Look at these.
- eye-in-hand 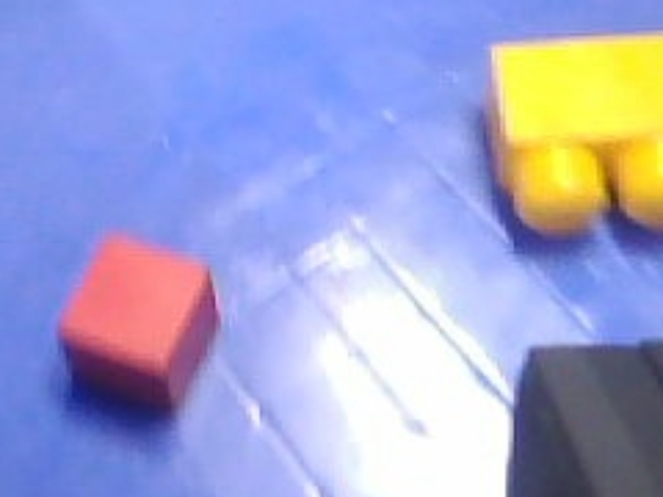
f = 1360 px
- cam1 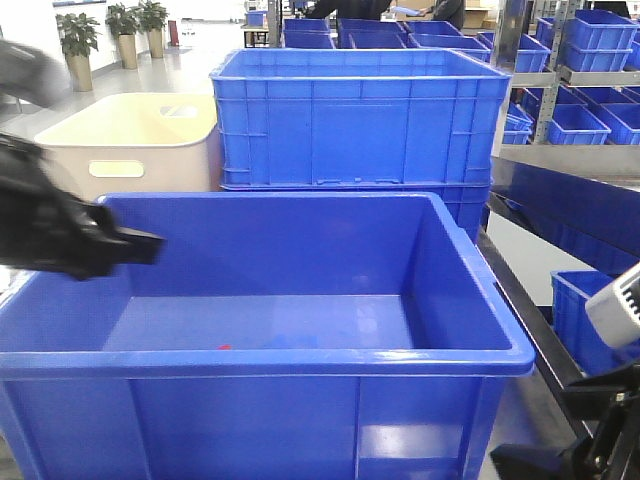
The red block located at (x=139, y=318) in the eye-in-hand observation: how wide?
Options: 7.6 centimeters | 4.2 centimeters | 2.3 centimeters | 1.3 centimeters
4.2 centimeters
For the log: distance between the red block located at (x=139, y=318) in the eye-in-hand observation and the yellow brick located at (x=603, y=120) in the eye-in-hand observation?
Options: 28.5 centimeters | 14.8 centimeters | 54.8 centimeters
14.8 centimeters
